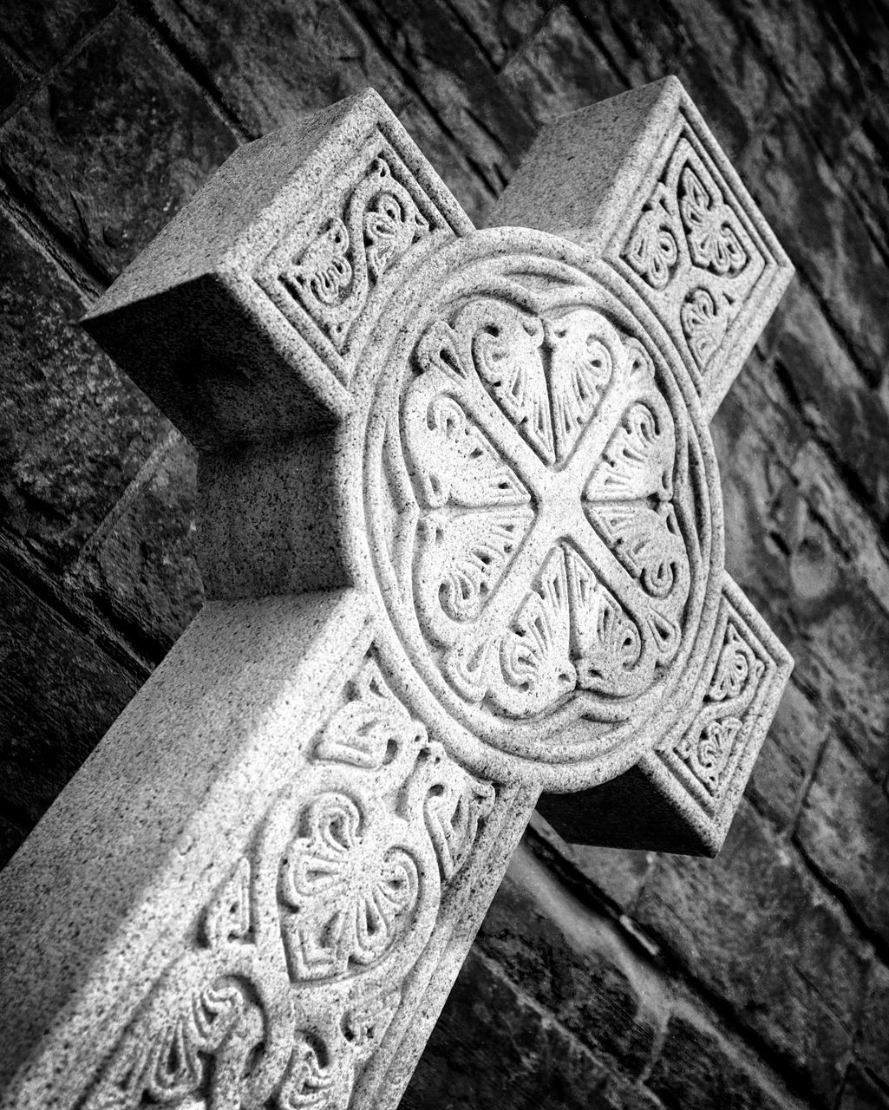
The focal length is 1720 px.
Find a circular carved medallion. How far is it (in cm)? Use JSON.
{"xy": [537, 502], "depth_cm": 129.9}
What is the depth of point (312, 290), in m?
1.160
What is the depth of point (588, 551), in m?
1.325
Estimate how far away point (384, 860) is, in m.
1.163
